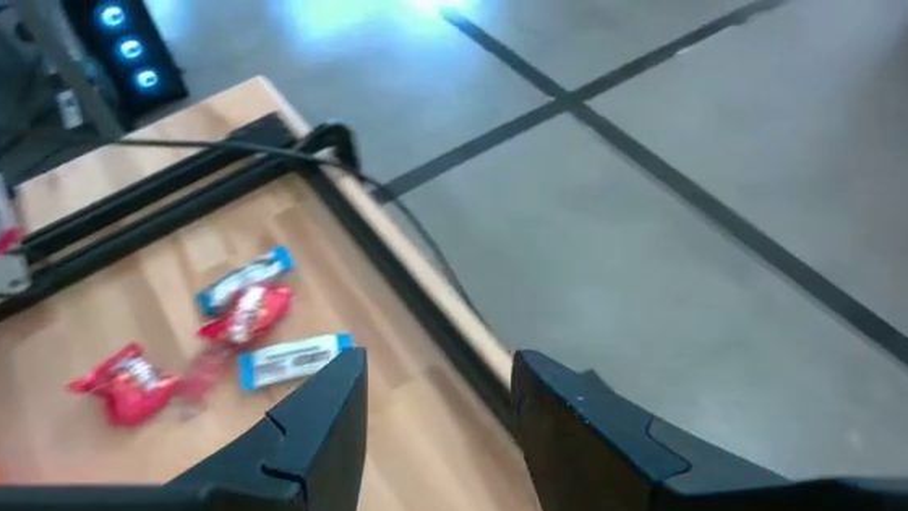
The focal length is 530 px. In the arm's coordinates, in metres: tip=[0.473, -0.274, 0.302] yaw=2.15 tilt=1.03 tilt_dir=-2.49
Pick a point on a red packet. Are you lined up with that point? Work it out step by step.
Red packet: pixel (127, 382)
Going straight down, the gripper lands: below the image
Error right in the image ≈ -0.265 m
Error up in the image ≈ 0.146 m
Image right, in the arm's axes = (cos(yaw), sin(yaw)) = (cos(2.15), sin(2.15)) = (-0.547, 0.837)
Image up, in the arm's axes = (-sin(yaw), cos(yaw)) = (-0.837, -0.547)
Move = error right * image right + error up * image up = -0.265 * (-0.547, 0.837) + 0.146 * (-0.837, -0.547) = (0.023, -0.302) m
New position = tip + move = (0.473, -0.274) + (0.023, -0.302) = (0.496, -0.576) m
Distance to move = sqrt(0.023^2 + (-0.302)^2) = 0.303 m
Lined up (within 0.02 m)? 0.303 >= 0.02, so no
